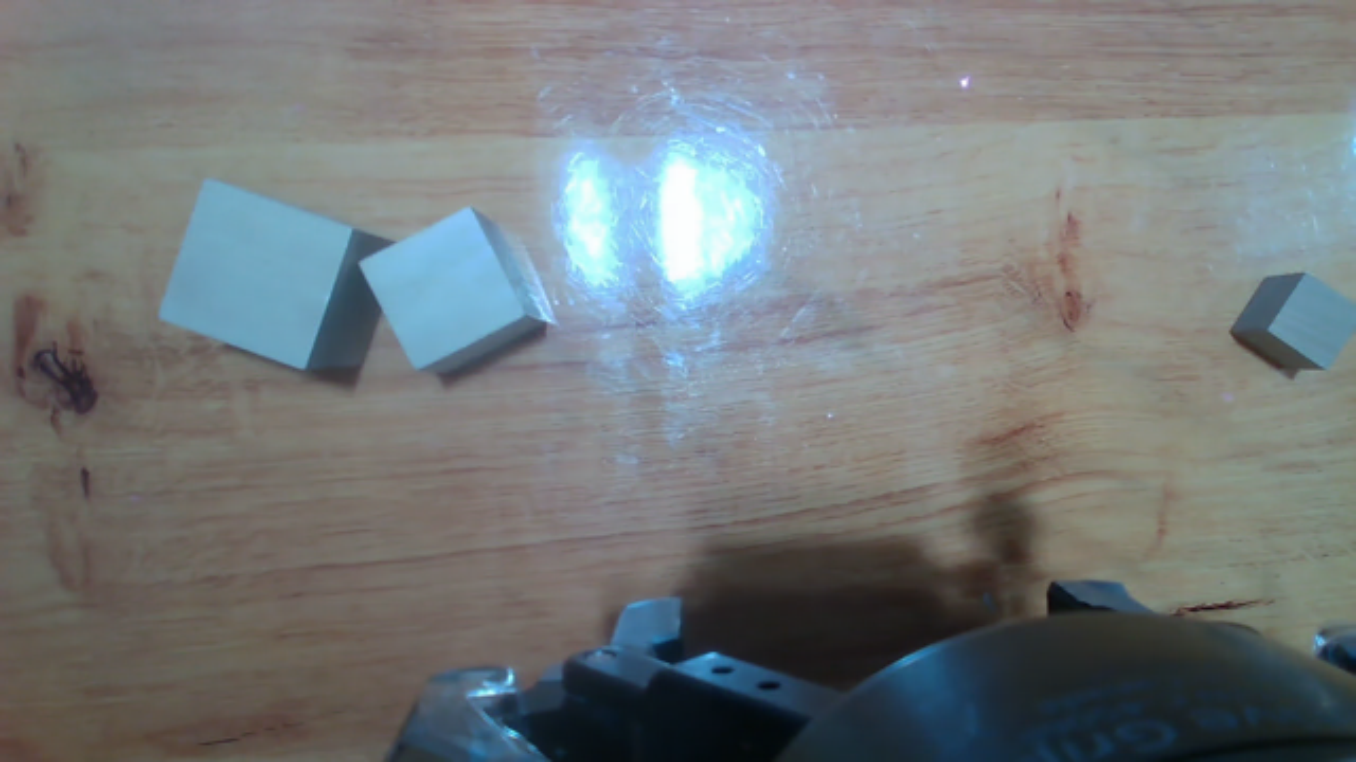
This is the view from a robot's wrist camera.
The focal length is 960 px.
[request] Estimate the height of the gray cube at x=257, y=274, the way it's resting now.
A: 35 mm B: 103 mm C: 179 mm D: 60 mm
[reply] D: 60 mm
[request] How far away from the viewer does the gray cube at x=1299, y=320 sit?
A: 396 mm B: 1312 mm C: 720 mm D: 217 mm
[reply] A: 396 mm
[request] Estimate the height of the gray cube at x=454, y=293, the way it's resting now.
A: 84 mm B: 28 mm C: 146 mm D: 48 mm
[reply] D: 48 mm
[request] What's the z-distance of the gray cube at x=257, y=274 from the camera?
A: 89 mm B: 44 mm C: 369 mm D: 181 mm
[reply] C: 369 mm
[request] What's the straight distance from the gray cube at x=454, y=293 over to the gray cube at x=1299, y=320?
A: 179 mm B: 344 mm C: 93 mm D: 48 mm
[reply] B: 344 mm
